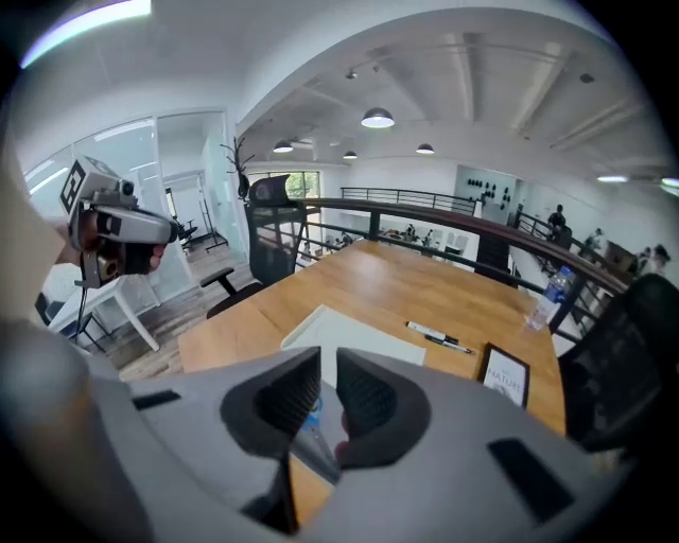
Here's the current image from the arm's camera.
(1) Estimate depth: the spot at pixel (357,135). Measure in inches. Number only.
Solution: 175.1
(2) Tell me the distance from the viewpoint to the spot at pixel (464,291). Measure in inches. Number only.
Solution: 20.2
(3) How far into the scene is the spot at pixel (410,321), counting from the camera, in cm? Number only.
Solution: 40.8
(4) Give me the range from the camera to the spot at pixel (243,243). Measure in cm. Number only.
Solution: 219.8
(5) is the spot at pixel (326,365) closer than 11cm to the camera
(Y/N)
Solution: N
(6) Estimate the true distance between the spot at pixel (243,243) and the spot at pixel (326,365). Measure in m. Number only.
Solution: 2.405
